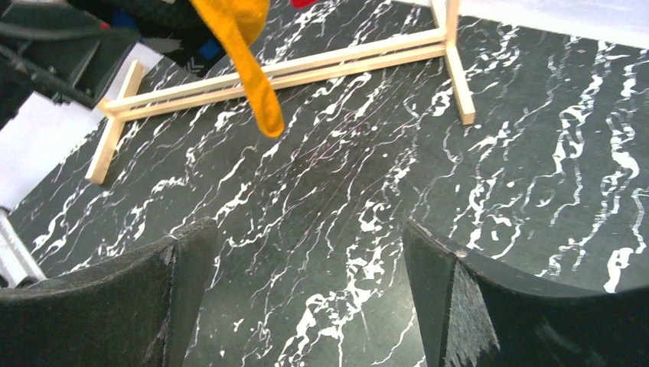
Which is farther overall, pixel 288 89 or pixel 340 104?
pixel 288 89

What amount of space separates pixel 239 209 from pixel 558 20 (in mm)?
527

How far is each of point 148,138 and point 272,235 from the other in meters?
0.328

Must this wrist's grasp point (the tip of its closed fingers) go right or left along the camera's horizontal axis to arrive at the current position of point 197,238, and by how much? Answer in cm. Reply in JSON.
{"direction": "left", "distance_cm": 4.1}

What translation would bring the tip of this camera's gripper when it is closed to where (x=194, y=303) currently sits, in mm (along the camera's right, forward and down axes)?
(-41, -25, 26)

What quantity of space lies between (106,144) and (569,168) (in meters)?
0.704

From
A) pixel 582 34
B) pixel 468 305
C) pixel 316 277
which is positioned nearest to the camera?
pixel 468 305

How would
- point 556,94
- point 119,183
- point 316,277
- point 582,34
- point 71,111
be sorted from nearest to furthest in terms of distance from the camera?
point 316,277, point 556,94, point 582,34, point 119,183, point 71,111

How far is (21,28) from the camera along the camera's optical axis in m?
0.255

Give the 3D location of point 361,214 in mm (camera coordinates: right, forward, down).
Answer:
(46, 419, 35)

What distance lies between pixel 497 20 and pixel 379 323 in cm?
48.2

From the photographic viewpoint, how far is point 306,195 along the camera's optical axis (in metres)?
0.452

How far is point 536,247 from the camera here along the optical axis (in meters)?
0.351

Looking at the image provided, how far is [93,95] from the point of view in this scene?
0.303 meters

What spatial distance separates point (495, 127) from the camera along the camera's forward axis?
1.404ft

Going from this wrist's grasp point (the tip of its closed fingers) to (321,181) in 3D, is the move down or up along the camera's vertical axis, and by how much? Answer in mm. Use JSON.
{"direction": "up", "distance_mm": 25}

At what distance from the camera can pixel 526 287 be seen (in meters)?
0.069

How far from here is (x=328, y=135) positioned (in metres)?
0.489

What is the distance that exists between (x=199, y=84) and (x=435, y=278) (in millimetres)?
543

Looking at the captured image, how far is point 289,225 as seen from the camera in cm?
43.9

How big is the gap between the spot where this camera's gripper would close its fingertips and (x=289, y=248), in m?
0.283

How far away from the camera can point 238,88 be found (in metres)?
0.562

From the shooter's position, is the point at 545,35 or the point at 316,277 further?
the point at 545,35

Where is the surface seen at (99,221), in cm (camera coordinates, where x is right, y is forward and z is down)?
(-36.3, 52.8, 5.5)

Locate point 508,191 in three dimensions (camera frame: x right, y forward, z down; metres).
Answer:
(0.215, 0.386, 0.005)

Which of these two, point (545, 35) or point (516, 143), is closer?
point (516, 143)

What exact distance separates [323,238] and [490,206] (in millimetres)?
202
